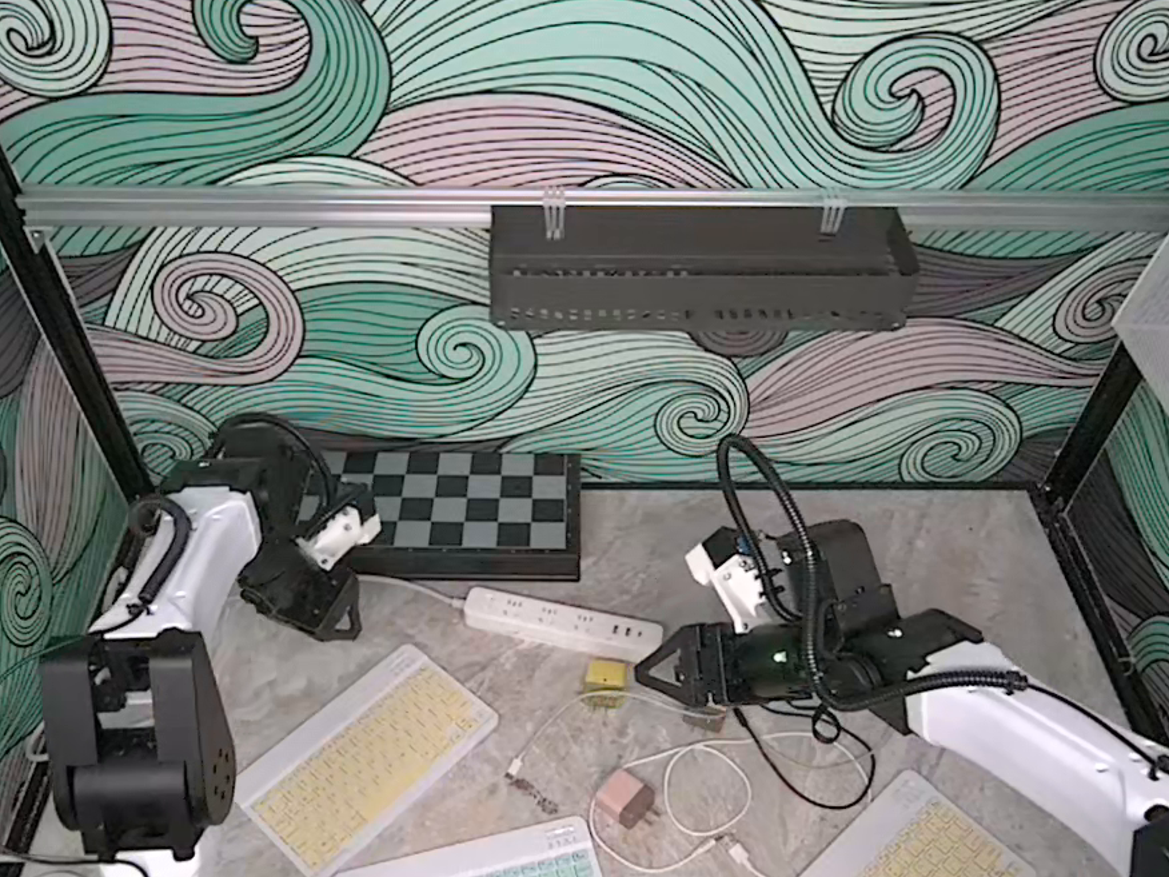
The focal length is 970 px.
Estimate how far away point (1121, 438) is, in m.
1.156
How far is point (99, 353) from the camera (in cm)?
112.8
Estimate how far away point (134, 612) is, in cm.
60.6
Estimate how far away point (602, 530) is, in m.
1.205
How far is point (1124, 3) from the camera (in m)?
0.848
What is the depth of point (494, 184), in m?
0.976
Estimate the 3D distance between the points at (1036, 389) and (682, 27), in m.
0.623
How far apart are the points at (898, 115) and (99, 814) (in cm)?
89.9
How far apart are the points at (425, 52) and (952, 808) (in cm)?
86.9
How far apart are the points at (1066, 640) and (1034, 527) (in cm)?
18.1
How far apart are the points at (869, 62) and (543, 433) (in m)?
0.530
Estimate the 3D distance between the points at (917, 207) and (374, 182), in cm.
54.1
